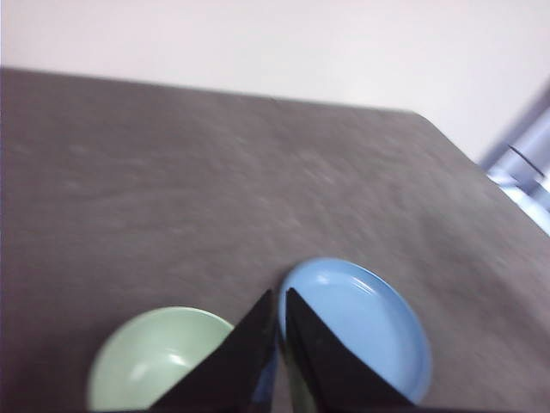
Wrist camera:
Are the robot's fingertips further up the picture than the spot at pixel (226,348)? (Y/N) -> Y
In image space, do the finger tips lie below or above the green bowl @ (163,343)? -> above
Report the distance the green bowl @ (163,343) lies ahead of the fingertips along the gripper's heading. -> 20.6 centimeters
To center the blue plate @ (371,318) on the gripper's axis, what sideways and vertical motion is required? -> right by 11.8 centimeters, down by 24.9 centimeters
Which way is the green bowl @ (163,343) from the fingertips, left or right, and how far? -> left by 11.6 centimeters
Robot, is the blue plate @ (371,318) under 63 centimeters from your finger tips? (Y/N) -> Y
